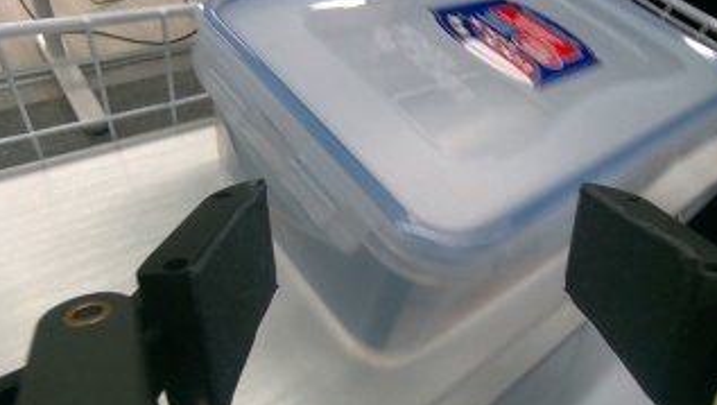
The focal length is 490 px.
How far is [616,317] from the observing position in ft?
0.293

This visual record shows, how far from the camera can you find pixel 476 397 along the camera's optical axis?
0.347 meters

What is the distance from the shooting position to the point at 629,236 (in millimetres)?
86

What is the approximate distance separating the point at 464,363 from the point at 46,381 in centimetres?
13.1

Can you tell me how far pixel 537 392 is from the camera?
0.373m

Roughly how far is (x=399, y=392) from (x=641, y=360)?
8.4 centimetres

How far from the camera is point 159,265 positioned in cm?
7.6

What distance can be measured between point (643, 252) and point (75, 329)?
0.090 m

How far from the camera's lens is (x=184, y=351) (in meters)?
0.077

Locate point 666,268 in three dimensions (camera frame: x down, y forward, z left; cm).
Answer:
(1.1, 7.7, -5.0)

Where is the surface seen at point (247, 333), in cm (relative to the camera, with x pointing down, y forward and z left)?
(2.5, 9.3, 2.1)

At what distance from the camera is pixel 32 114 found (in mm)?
1385

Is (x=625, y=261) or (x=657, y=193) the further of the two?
(x=657, y=193)

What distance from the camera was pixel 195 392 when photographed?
0.079 meters

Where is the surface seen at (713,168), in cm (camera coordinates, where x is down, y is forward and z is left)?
(-2.0, 26.9, -20.4)

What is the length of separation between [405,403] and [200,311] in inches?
3.73

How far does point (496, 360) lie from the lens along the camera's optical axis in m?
0.370

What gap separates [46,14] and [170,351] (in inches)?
65.03

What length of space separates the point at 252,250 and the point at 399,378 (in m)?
0.081
